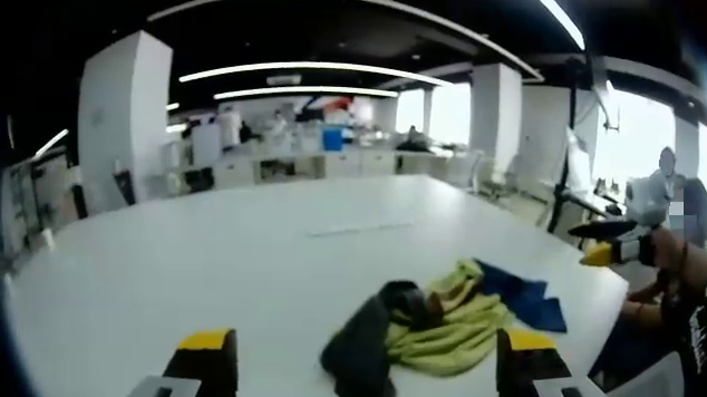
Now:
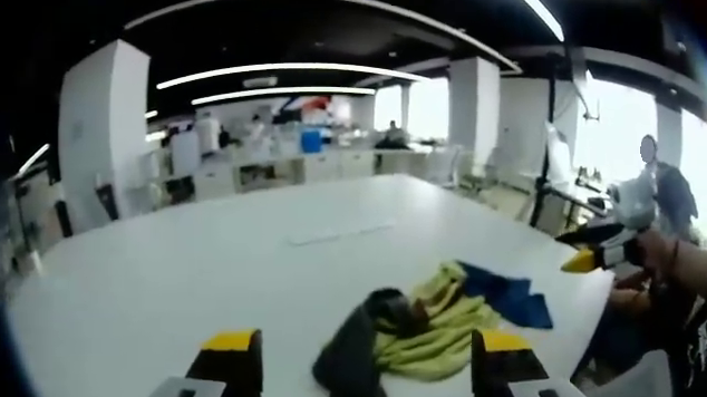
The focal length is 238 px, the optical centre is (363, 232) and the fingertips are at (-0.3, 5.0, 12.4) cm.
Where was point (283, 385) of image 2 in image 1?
[289, 372]
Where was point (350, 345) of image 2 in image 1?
[362, 334]
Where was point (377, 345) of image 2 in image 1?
[389, 336]
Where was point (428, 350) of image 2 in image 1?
[441, 345]
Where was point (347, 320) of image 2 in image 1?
[360, 309]
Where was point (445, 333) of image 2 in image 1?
[459, 329]
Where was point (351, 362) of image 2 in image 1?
[364, 351]
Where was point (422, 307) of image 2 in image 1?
[437, 301]
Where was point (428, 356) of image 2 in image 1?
[441, 350]
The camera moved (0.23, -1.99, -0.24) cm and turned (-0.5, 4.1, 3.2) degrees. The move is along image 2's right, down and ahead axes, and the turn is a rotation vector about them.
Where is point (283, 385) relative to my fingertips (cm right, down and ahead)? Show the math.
Match in image 1: (289, 372)
Lens distortion: too large to triangulate
Estimated depth ≈ 23.4 cm
Right of the camera ≈ -9.8 cm
Down from the camera ≈ 18.5 cm
Offset = (right, down, depth) − fingertips = (-9.8, 18.5, 23.4) − (-0.3, 5.0, 12.4) = (-9.5, 13.5, 11.0) cm
Would closing now pinch that exact spot? no
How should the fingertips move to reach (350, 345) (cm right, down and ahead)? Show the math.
Match in image 1: (362, 334)
Lens distortion: too large to triangulate
Estimated depth ≈ 25.3 cm
Right of the camera ≈ -1.6 cm
Down from the camera ≈ 13.0 cm
Offset = (right, down, depth) − fingertips = (-1.6, 13.0, 25.3) − (-0.3, 5.0, 12.4) = (-1.3, 8.0, 12.9) cm
Would closing now pinch that exact spot? no
